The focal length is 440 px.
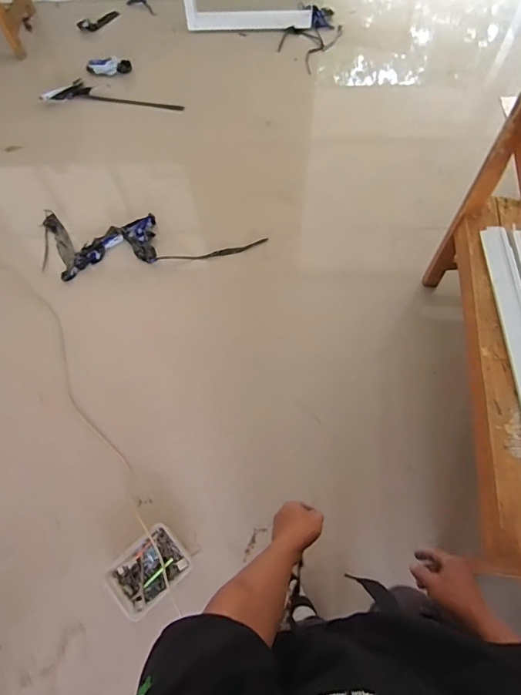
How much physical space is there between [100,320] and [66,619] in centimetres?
98.3

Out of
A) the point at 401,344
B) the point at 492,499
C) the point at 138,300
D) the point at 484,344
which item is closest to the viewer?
the point at 492,499

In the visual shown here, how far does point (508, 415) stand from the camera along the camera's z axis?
110.6 cm

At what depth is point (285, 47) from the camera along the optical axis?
2.334m

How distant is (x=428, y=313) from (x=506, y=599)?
3.542ft

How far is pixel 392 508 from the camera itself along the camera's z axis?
1.494 m

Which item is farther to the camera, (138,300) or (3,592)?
(138,300)

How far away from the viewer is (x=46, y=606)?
1305mm

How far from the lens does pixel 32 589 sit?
132.2 centimetres

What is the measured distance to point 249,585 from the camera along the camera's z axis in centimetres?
49.1

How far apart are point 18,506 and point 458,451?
4.620 feet

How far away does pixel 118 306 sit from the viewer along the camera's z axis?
1723 mm

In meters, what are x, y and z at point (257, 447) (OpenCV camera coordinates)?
(-0.012, 0.357, 1.589)

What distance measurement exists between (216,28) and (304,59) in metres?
0.532

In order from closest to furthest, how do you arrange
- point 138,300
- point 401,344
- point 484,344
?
point 484,344 → point 138,300 → point 401,344

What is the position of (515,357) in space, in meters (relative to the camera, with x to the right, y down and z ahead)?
(0.663, 0.025, 1.157)

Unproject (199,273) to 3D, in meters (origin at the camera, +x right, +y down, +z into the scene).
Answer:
(-0.242, -0.294, 1.775)

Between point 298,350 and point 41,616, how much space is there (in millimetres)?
1238

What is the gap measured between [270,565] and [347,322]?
4.896 feet

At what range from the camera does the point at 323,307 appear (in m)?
1.903

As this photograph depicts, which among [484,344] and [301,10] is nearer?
[484,344]

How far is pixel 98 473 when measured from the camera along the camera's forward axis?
146.6 cm

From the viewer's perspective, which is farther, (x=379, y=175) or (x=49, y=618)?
(x=379, y=175)
